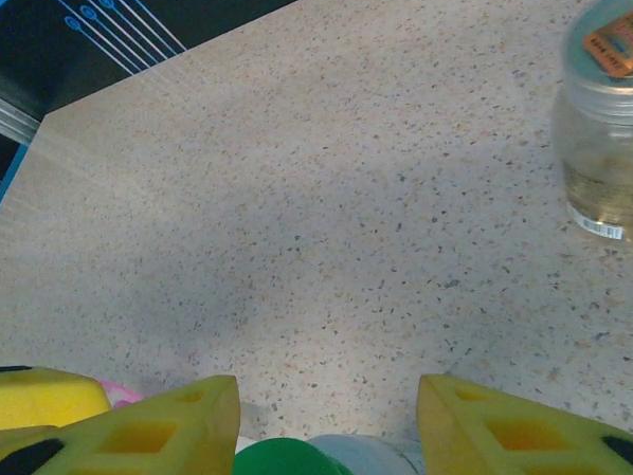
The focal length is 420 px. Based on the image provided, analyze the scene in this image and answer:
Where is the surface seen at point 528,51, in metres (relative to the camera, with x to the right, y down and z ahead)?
(0.123, -0.108, 0.237)

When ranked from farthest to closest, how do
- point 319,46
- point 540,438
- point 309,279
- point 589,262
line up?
point 319,46, point 309,279, point 589,262, point 540,438

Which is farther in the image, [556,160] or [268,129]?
[268,129]

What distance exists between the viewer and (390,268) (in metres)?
0.230

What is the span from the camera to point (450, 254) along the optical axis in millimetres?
214

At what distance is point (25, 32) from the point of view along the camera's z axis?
527 millimetres

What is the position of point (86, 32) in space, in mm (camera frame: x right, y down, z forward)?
(-279, -249, 503)

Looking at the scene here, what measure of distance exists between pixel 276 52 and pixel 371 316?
10.83 inches

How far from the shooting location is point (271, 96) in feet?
1.177

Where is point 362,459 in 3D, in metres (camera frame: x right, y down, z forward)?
(0.013, 0.062, 0.115)

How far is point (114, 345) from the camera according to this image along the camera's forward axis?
0.339 m

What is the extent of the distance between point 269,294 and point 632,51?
8.52 inches

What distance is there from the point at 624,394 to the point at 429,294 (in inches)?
3.46

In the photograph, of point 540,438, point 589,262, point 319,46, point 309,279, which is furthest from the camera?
point 319,46

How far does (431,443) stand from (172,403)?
0.051 metres

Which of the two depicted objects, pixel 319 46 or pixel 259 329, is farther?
pixel 319 46

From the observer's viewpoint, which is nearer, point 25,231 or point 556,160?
point 556,160

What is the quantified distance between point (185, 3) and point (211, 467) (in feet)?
1.558

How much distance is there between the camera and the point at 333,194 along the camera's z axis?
275 millimetres

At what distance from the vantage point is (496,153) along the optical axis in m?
0.223

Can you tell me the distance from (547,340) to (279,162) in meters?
0.217

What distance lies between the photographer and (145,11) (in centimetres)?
45.5

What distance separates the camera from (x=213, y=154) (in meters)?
0.373
